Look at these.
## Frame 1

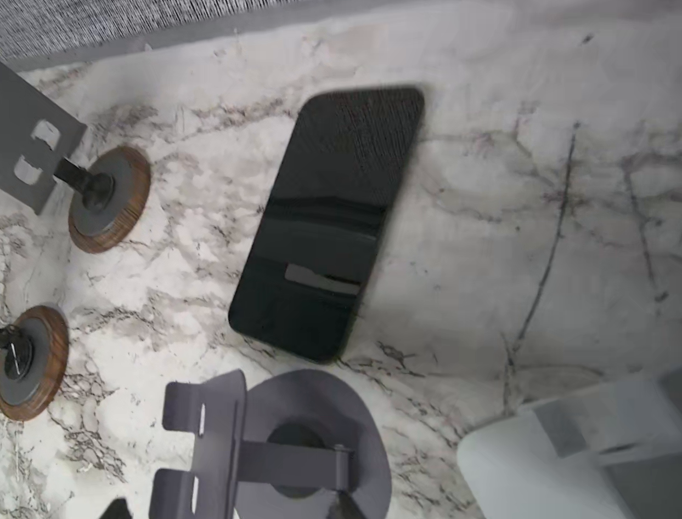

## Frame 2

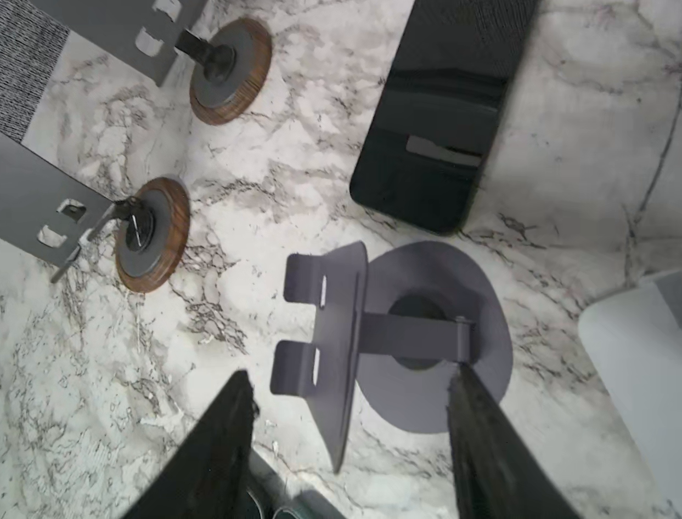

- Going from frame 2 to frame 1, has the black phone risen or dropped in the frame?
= dropped
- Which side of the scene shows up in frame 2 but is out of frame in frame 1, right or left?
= left
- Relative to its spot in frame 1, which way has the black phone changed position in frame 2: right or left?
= right
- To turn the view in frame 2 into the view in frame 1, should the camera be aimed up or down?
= up
